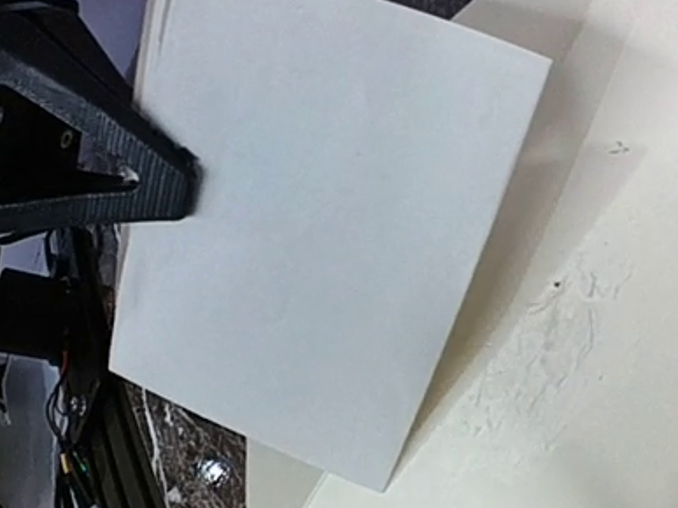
Of pixel [23, 53] and pixel [307, 430], the camera is closer to pixel [23, 53].
Of pixel [389, 372] and pixel [72, 423], the camera is closer to pixel [389, 372].
Of pixel [207, 144] and pixel [473, 42], the camera is closer to pixel [473, 42].
From where the picture was taken, pixel [545, 503] is about 13.2 centimeters away.
The vector from pixel [23, 53] to pixel [307, 430] has a length of 13.5 centimeters.
